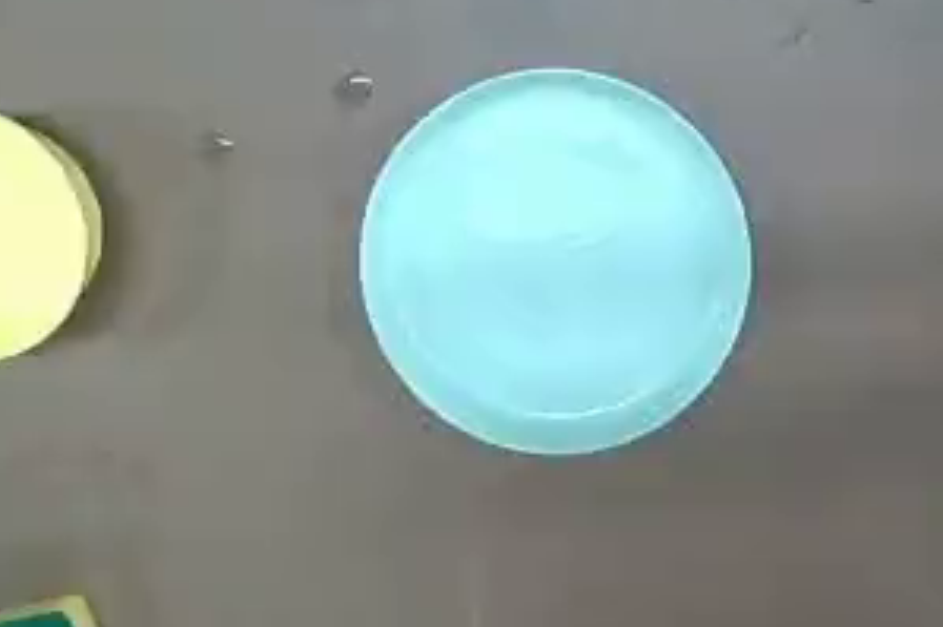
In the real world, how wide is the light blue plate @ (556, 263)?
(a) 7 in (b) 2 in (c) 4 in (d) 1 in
a
